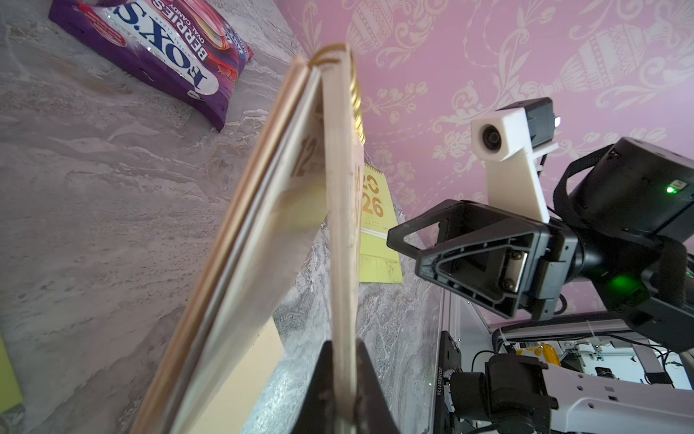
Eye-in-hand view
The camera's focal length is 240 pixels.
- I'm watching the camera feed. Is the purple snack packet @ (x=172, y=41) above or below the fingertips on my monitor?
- The purple snack packet @ (x=172, y=41) appears above the fingertips in the image.
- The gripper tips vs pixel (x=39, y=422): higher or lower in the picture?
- The gripper tips are higher in the picture.
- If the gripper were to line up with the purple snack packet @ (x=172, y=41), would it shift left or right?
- Left, that's it.
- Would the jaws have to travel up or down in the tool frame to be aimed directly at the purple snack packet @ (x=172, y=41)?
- The gripper should go up.
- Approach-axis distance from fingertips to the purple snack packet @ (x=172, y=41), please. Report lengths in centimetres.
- 20.4 centimetres forward.
